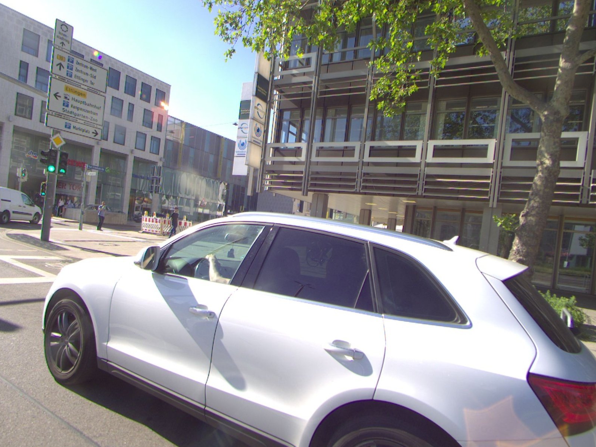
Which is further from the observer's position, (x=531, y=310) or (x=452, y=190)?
(x=452, y=190)

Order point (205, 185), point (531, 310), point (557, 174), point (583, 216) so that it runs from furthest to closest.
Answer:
1. point (205, 185)
2. point (583, 216)
3. point (557, 174)
4. point (531, 310)

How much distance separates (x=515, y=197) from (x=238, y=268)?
1288 cm

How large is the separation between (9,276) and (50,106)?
840 centimetres

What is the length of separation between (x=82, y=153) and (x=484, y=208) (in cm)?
5122

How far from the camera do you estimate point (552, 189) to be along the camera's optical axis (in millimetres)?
9154

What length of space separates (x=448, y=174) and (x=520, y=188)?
8.46ft

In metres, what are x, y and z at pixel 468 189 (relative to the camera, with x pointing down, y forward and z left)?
(-1.18, 13.69, -6.16)

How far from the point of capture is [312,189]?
651 inches

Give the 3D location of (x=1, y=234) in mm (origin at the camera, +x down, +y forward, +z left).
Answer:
(408, 14279, 11990)

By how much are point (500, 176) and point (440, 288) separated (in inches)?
494

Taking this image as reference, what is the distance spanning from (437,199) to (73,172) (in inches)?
1977

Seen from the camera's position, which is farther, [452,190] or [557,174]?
[452,190]

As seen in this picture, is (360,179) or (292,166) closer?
(360,179)

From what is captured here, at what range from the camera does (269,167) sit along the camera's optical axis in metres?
17.8

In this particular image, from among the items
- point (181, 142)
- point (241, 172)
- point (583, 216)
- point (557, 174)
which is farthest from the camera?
point (181, 142)

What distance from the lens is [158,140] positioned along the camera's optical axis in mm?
56488

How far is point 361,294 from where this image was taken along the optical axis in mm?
3185

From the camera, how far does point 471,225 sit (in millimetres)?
17519

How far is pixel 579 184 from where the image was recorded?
12.3m

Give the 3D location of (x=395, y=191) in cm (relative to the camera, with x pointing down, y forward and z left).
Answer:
(-122, 1495, -385)

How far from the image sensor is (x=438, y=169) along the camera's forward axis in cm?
1427

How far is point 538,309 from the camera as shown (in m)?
1.70
